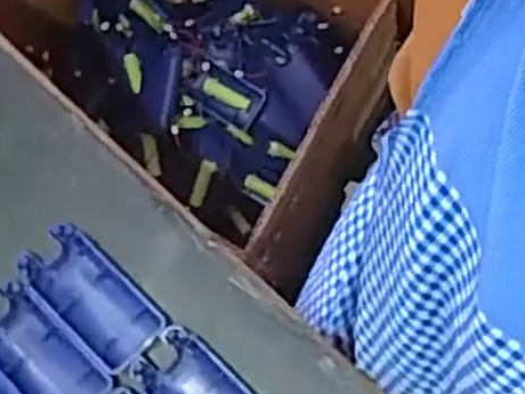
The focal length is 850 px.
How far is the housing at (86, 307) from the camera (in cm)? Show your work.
Endpoints: (51, 230), (153, 339)
Actual size ≈ 9.2 cm
Size in the image = √((153 - 51)² + (339 - 230)²) = 149 px
Distance = focal length × actual size / size in the image = 850 × 9.2 / 149 = 52.5 cm
